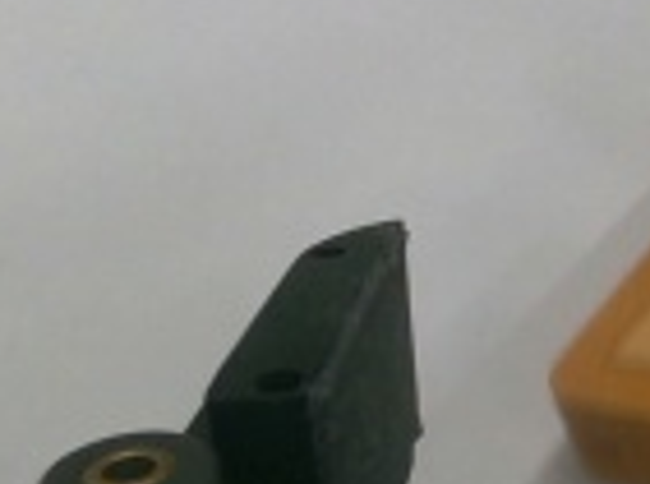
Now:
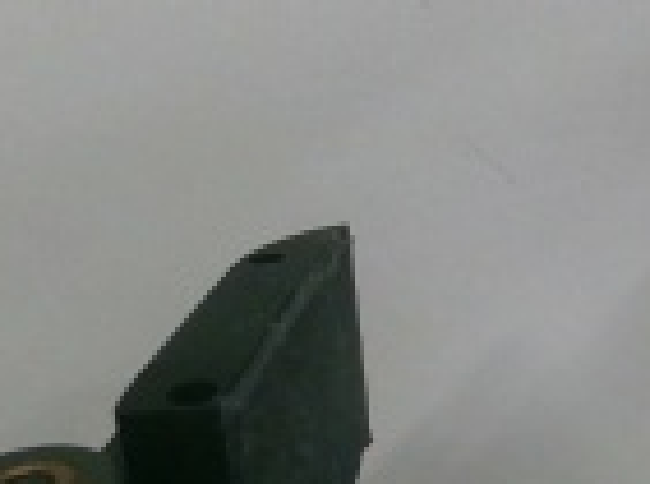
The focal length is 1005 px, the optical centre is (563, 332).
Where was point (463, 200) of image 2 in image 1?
out of view
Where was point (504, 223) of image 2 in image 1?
out of view
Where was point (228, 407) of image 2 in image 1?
on the gripper
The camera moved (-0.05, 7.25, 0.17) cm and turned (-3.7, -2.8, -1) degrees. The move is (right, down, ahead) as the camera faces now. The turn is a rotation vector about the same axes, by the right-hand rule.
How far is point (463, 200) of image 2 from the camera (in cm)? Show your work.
Same point in image 1: out of view, so can't triangulate
Estimated depth ≈ 14.9 cm
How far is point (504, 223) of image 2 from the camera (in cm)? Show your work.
Same point in image 1: out of view, so can't triangulate
Estimated depth ≈ 14.8 cm
